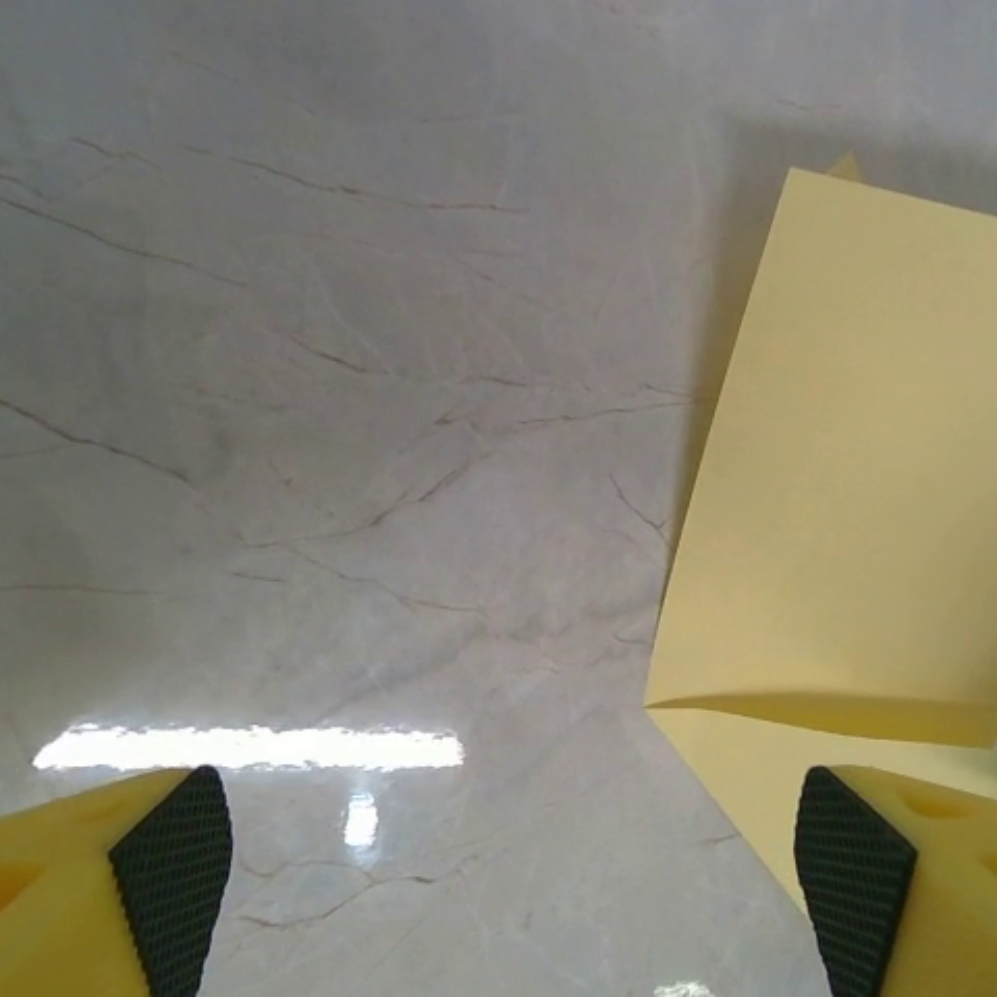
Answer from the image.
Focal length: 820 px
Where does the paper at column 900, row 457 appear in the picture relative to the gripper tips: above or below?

above

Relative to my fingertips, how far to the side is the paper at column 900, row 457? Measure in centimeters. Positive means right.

8

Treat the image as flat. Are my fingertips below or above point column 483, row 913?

above

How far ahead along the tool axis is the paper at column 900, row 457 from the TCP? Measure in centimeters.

9

